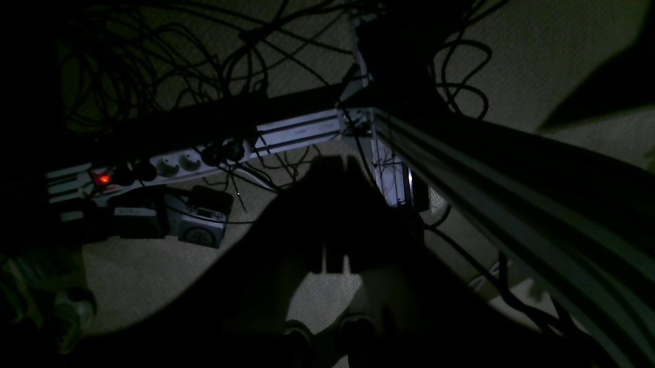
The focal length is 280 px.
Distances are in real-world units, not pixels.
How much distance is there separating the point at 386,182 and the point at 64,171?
608 millimetres

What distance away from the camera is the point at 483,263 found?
844mm

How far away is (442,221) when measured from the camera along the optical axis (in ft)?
2.494

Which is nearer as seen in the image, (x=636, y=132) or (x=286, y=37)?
(x=286, y=37)

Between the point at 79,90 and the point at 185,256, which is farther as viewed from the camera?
the point at 185,256

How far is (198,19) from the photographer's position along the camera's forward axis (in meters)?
0.497

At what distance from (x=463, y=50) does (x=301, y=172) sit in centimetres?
45.5

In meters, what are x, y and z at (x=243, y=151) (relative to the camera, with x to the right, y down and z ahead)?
(-0.165, -0.065, 0.511)

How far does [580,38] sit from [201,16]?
812 mm

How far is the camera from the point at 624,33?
0.625 metres

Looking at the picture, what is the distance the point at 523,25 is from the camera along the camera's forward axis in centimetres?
60.6

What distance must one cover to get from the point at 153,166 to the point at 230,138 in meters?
0.149

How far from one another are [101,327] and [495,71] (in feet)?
4.130

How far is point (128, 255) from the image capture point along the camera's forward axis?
706 mm

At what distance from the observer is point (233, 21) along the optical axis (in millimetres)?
501

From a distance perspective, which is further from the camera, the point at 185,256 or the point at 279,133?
the point at 185,256

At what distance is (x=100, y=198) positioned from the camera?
0.555 m

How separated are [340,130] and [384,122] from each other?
134mm

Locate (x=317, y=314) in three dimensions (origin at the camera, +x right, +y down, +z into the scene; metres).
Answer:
(-0.048, 0.394, 0.859)

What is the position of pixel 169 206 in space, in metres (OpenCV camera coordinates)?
(-0.368, 0.045, 0.622)

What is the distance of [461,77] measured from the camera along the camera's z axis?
64.2 cm
